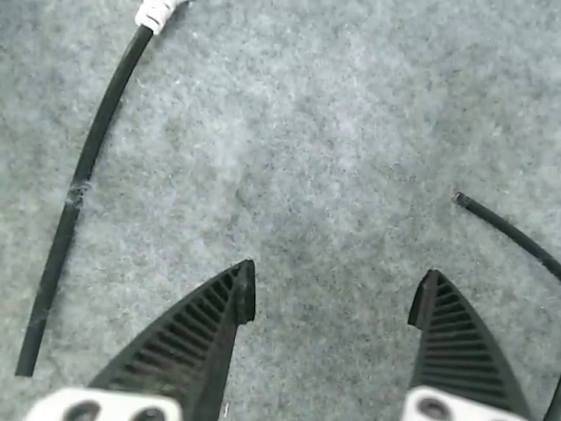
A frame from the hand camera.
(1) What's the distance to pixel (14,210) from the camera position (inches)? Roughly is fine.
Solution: around 6 inches
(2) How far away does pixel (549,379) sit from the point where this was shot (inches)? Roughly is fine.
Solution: around 6 inches
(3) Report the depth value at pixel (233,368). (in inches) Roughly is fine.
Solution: around 6 inches
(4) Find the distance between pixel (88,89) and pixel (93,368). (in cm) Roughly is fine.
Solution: around 10 centimeters
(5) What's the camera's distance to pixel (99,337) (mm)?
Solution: around 144 millimeters
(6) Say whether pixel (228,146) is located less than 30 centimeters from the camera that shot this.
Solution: yes
